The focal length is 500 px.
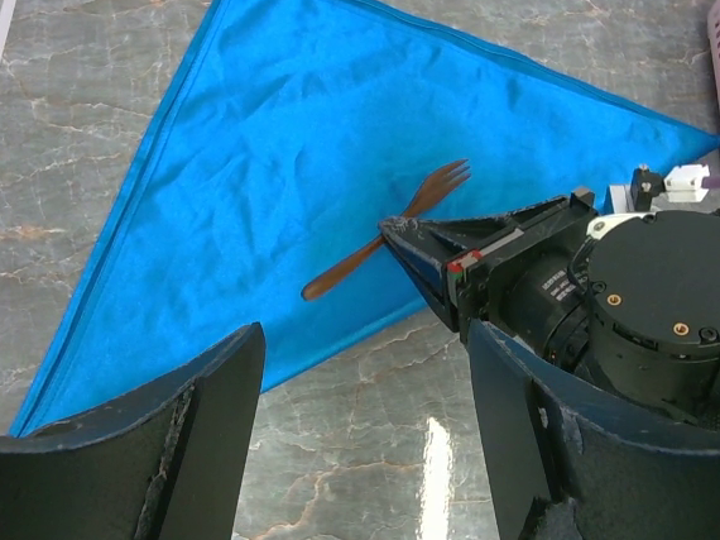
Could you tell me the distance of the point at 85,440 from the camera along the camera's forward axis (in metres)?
0.07

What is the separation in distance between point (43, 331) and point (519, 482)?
0.36m

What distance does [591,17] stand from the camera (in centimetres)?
46.2

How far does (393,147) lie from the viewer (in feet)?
1.34

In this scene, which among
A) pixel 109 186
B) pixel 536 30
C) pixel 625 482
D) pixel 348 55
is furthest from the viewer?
pixel 536 30

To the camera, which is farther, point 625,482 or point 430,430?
point 430,430

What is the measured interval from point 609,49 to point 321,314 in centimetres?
36.7

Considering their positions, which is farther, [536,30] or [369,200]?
[536,30]

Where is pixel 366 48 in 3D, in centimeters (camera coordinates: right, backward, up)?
(0.6, -41.9, 18.7)

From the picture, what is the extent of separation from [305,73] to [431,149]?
0.12 metres

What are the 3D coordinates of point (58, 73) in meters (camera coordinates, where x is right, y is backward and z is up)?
(-0.231, -0.383, 0.150)

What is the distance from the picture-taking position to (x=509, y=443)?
0.11m

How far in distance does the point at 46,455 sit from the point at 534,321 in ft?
0.78

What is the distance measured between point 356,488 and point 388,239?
0.18 meters

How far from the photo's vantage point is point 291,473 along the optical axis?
356 mm

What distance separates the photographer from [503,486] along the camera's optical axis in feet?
0.37

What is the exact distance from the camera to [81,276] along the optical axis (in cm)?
35.9

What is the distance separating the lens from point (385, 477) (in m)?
0.36

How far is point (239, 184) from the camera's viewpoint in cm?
38.5

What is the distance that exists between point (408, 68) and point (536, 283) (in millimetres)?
246

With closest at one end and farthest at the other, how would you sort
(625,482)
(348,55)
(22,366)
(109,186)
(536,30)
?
(625,482), (22,366), (109,186), (348,55), (536,30)

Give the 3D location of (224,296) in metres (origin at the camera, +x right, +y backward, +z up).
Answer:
(-0.100, -0.369, -0.020)

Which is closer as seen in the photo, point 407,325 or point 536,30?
point 407,325
